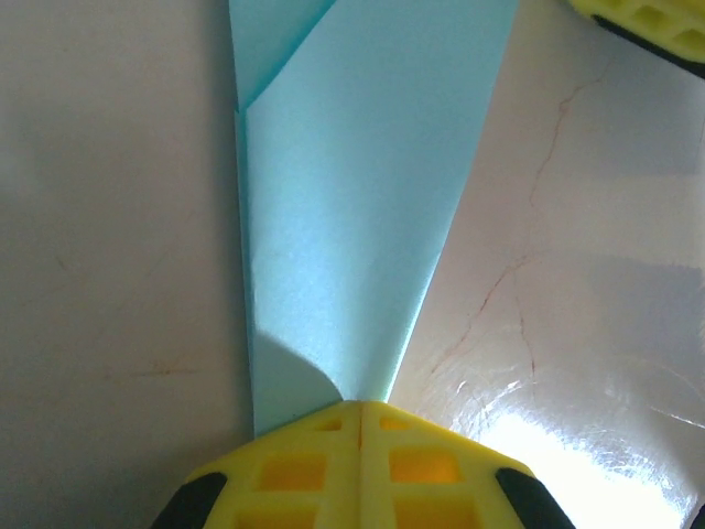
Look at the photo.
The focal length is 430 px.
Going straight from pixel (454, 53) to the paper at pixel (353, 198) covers 4.2 centimetres.
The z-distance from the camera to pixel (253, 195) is 7.4 centimetres.
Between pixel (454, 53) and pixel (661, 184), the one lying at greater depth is pixel (661, 184).
